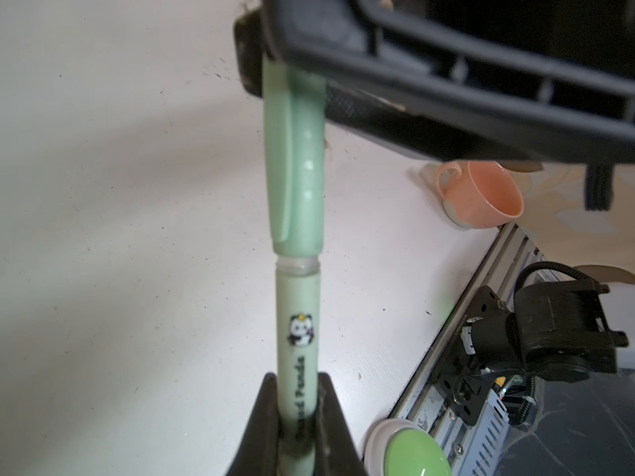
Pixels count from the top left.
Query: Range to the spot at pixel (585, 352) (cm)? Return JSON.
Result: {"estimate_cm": 26.4}
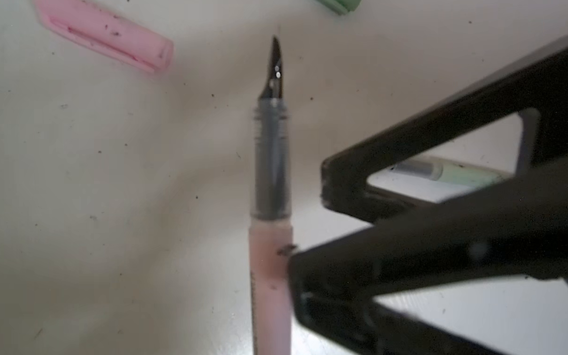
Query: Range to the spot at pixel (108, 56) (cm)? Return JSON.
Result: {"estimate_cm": 15.0}
